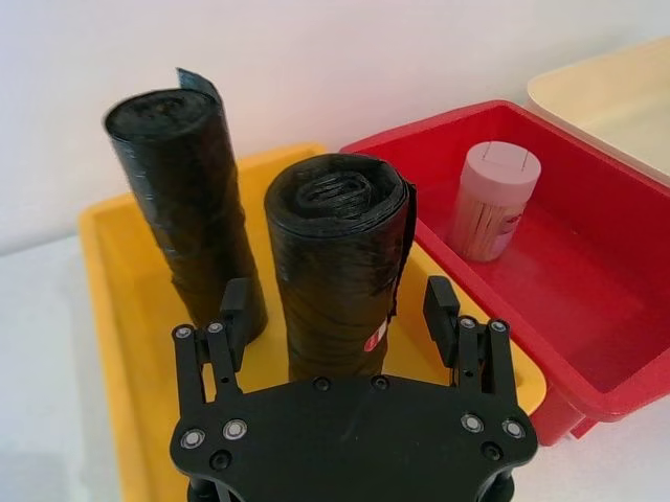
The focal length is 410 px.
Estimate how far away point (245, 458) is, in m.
0.10
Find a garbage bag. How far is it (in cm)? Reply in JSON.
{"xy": [335, 263], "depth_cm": 12.6}
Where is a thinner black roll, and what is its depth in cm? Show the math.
Location: (179, 200)
Edge pixels: (152, 232), (239, 194)
Span in the image = sqrt((239 - 152)^2 + (232 - 194)^2) = 95 px
Actual span ≈ 4.6 cm
Distance from the camera = focal length * actual span / span in the image = 410 * 4.6 / 95 = 19.9 cm
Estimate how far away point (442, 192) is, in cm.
38.5
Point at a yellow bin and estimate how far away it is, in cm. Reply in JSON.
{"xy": [116, 303], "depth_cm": 23.9}
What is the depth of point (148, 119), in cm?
16.9
